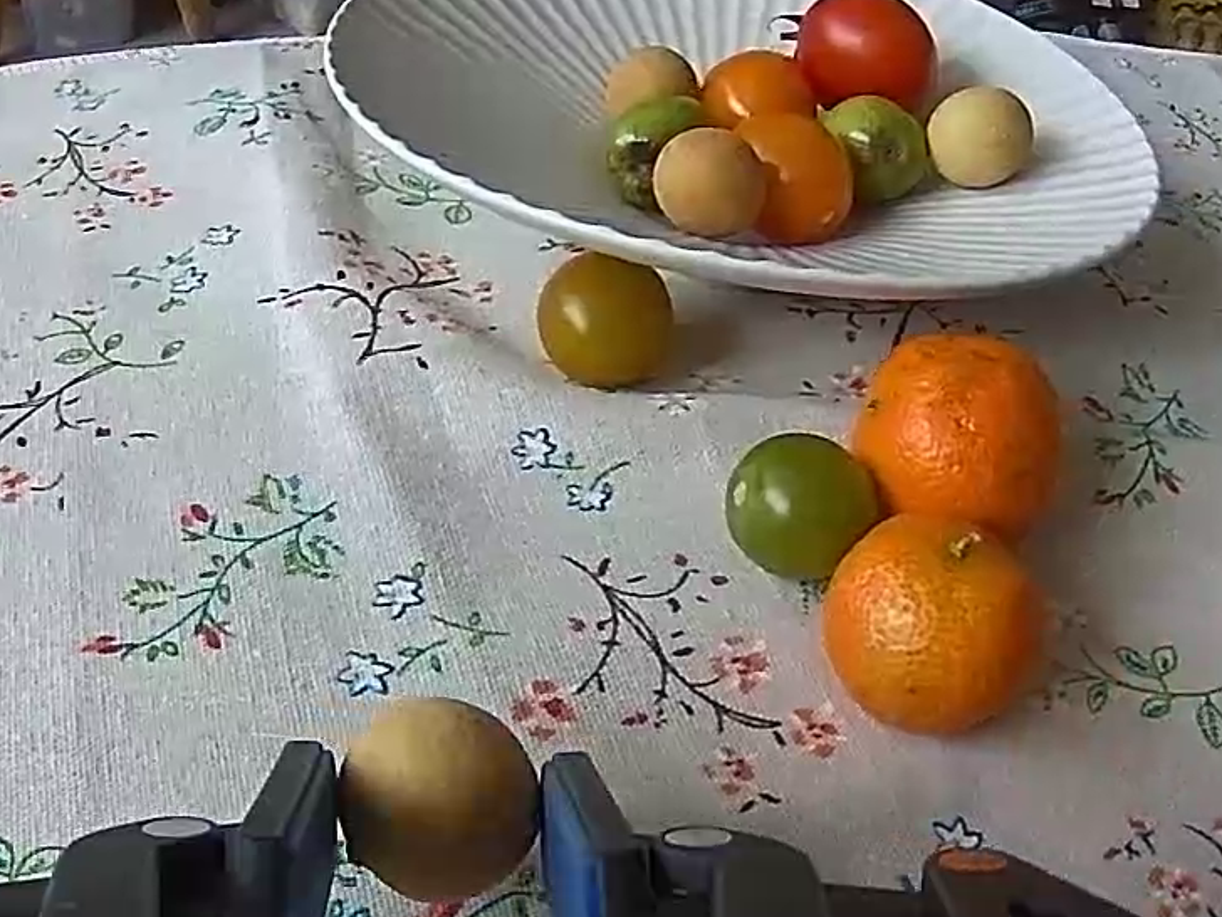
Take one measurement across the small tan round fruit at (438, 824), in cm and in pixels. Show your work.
Actual size: about 2.6 cm
Opposite edges: (438, 697), (438, 904)
Size in the image = 904 - 697 = 207 px
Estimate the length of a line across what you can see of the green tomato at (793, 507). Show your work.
Actual size: about 2.6 cm
Opposite edges: (749, 558), (847, 447)
Size in the image = sqrt((847 - 749)^2 + (558 - 447)^2) = 148 px
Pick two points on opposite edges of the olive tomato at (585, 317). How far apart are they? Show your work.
Actual size: about 2.9 cm
Opposite edges: (535, 305), (674, 339)
Size in the image = sqrt((674 - 535)^2 + (339 - 305)^2) = 143 px
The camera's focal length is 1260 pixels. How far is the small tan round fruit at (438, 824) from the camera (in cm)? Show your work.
Depth = focal length * actual size / size in the image = 1260 * 2.6 / 207 = 15.8 cm
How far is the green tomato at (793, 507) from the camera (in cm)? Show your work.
Depth = focal length * actual size / size in the image = 1260 * 2.6 / 148 = 22.1 cm
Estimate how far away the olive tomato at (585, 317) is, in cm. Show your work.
Depth = focal length * actual size / size in the image = 1260 * 2.9 / 143 = 25.6 cm
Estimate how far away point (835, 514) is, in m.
0.206
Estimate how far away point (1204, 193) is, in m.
0.352
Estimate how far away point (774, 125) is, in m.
0.280
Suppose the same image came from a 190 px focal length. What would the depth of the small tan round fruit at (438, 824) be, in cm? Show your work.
Depth = focal length * actual size / size in the image = 190 * 2.6 / 207 = 2.4 cm
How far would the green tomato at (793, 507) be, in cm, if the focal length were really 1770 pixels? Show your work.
Depth = focal length * actual size / size in the image = 1770 * 2.6 / 148 = 31.1 cm
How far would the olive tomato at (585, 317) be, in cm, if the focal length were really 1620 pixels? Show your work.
Depth = focal length * actual size / size in the image = 1620 * 2.9 / 143 = 32.9 cm
